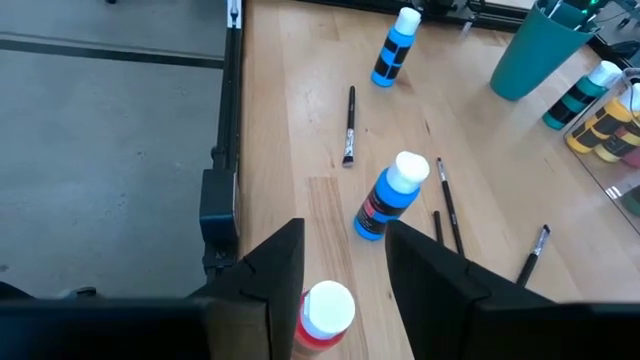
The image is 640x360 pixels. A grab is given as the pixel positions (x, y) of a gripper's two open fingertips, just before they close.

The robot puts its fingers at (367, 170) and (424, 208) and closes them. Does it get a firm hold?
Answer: Yes

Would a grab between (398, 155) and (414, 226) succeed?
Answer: Yes

